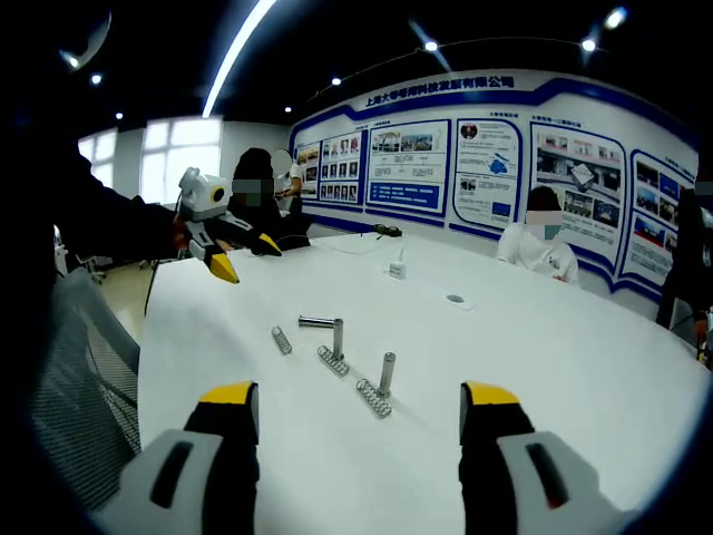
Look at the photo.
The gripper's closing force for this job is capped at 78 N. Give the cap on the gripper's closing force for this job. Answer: 78 N
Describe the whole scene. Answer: A white table holds a few small metal parts, with gripper jaws tipped in yellow in the foreground and another yellow-tipped gripper to the left. People are around the table, and the wall behind is covered with blue and white display panels. Bright windows and ceiling lights illuminate the room.
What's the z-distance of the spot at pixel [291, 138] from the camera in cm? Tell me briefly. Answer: Looks like 413.0cm.
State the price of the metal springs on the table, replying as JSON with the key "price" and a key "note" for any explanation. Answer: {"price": null, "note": "The price can't be told from the photo."}
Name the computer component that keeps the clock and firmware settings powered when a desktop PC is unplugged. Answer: The CMOS battery
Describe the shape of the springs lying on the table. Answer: They are coiled into small cylinders.
